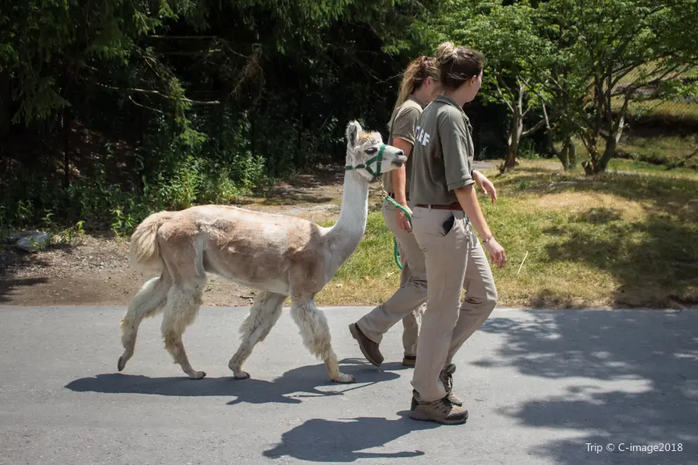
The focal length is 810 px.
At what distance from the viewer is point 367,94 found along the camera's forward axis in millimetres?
21938

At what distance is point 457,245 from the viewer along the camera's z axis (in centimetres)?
486

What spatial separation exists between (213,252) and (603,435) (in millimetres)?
3085

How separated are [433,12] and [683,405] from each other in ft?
50.3

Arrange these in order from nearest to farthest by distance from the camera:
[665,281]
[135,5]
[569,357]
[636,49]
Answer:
[569,357], [665,281], [135,5], [636,49]

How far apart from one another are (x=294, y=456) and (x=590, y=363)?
9.19 ft

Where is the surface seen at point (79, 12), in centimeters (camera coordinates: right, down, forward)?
(-347, -284, 1044)

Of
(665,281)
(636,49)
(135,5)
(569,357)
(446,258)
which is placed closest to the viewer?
(446,258)

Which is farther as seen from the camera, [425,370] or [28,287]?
[28,287]

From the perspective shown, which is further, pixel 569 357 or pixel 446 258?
pixel 569 357

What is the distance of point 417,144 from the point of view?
16.5ft

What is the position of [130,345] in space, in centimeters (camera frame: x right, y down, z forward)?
(-168, 87, 624)

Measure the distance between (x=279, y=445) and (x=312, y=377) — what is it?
4.53ft

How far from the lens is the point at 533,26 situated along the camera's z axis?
15102mm

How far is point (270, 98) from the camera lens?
63.6ft

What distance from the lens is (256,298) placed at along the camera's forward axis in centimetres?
639

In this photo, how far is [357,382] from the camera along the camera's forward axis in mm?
6066

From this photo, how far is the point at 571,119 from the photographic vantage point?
50.1 feet

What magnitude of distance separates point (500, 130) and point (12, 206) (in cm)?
1596

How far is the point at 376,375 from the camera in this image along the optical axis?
624 cm

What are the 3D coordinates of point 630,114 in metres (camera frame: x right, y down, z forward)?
(7.18, -3.01, 20.62)

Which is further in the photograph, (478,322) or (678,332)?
(678,332)

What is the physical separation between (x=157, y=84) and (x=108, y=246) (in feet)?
14.4
